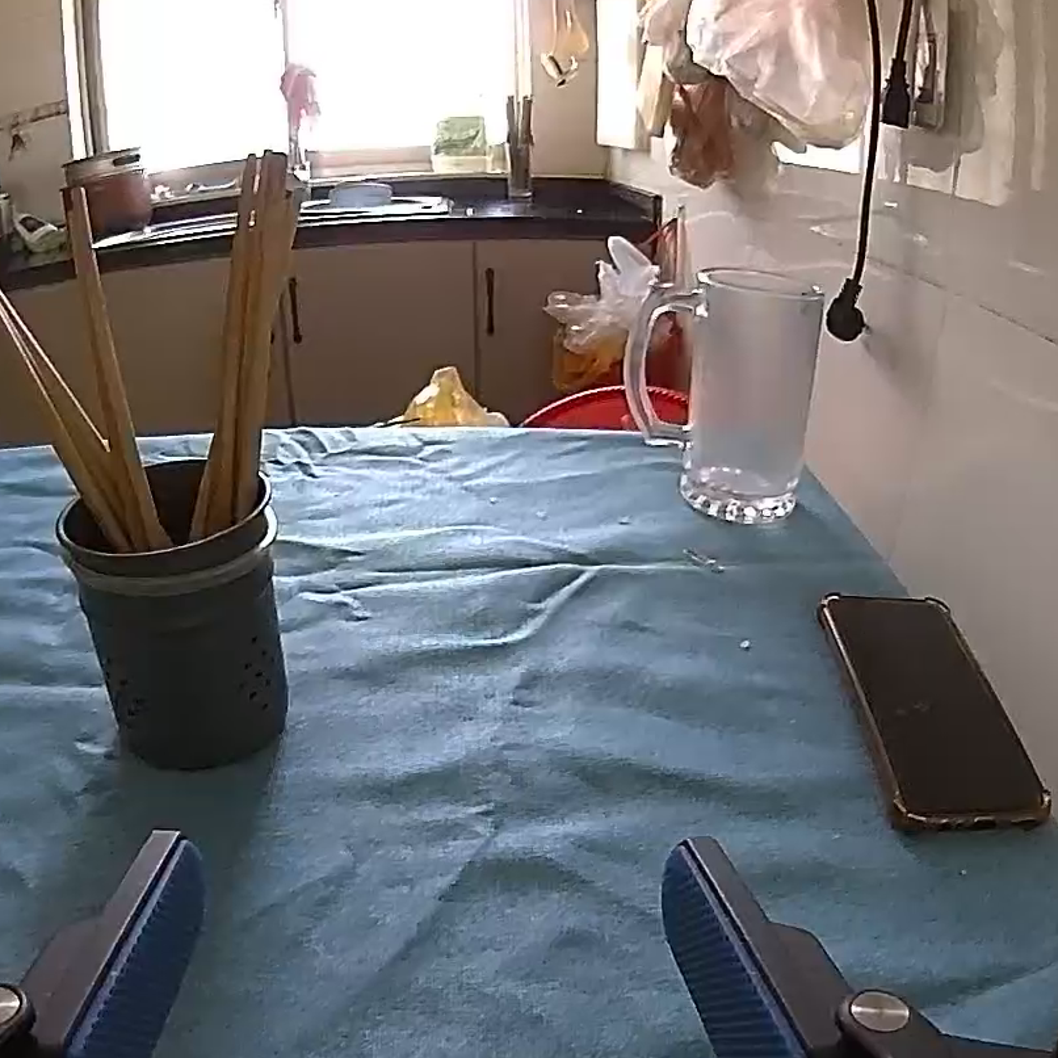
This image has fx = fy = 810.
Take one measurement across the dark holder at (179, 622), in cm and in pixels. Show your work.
Physical size: about 12.5 cm
Edge pixels: (151, 467), (225, 763)
Apparent size = sqrt((225 - 151)^2 + (763 - 467)^2) = 305 px
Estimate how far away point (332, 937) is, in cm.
24.9
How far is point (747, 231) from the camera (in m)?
0.89
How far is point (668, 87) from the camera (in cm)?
84.3
